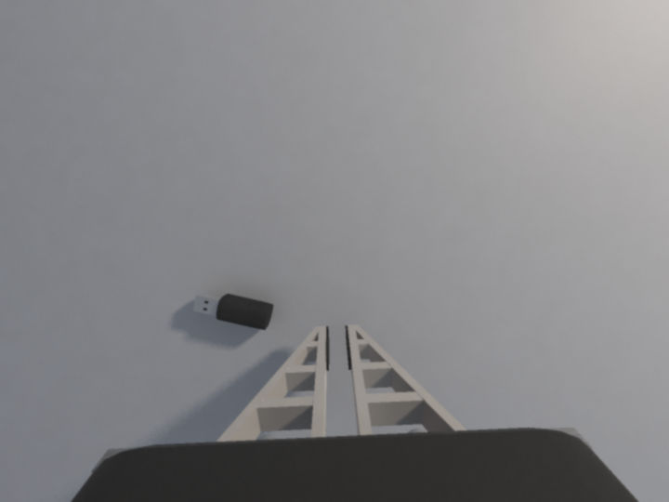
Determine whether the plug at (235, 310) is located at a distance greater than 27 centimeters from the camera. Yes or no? no
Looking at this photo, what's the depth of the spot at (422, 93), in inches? 4.9 inches
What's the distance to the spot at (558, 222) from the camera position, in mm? 130 millimeters
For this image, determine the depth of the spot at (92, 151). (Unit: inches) 5.2 inches
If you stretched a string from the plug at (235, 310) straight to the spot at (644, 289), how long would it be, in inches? 7.8 inches
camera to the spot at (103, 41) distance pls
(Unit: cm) 12.5 centimeters
